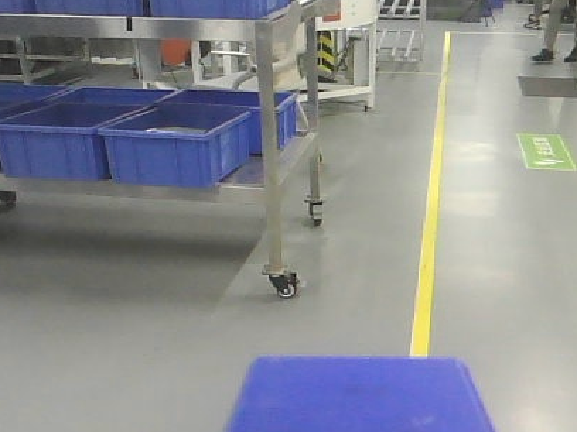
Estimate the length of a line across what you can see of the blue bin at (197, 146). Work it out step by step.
True size: about 47.9 cm
Edge pixels: (106, 142), (248, 149)
Apparent size = sqrt((248 - 106)^2 + (149 - 142)^2) = 142 px
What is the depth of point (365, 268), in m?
2.550
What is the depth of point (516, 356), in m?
2.027
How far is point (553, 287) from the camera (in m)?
2.431
